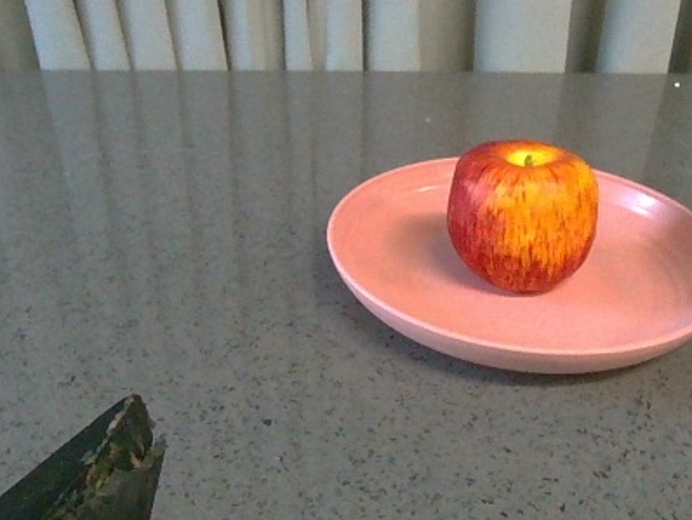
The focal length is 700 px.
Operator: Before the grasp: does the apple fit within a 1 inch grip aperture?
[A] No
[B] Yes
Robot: [A] No
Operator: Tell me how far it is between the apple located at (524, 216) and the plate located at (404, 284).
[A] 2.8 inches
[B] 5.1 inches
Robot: [A] 2.8 inches
